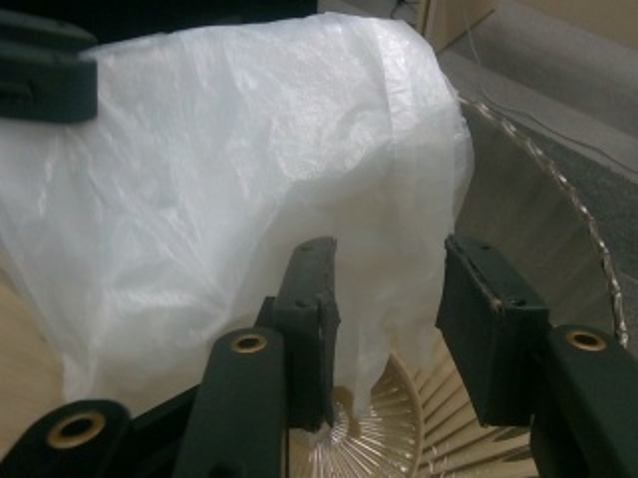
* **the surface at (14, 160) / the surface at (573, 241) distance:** 198 millimeters.
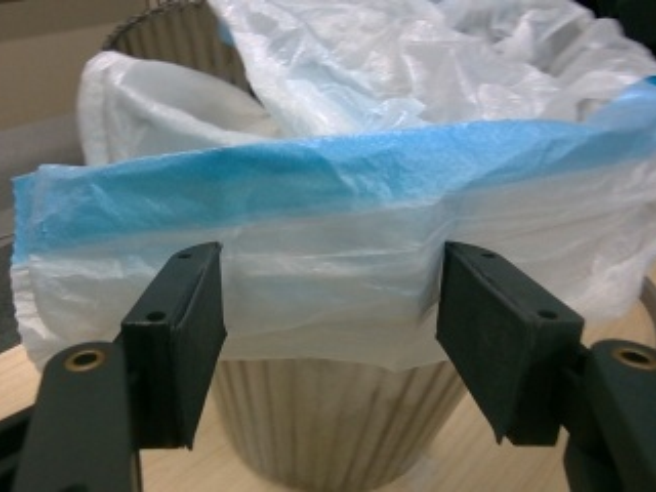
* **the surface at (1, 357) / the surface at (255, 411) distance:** 253 millimeters.
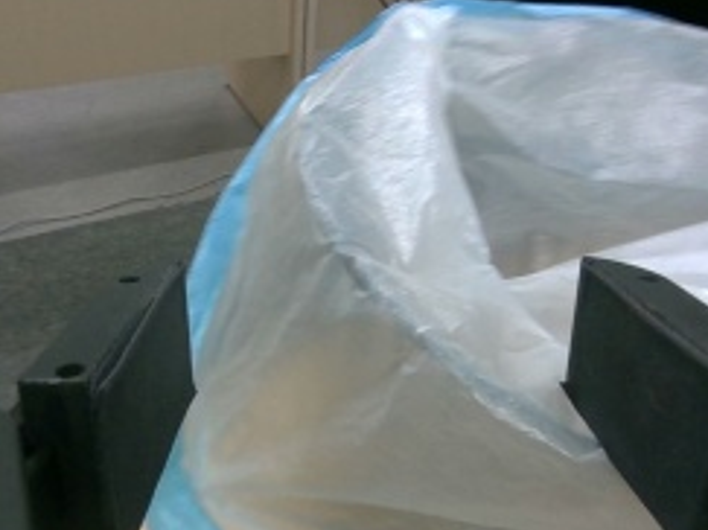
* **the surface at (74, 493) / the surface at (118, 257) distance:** 1435 millimeters.
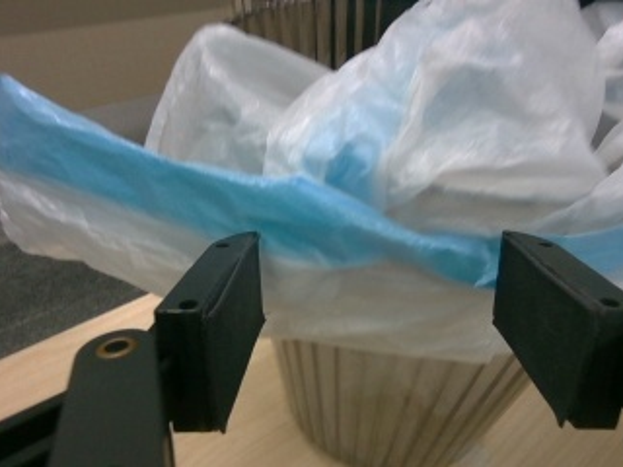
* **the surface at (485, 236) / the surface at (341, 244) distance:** 42 millimeters.
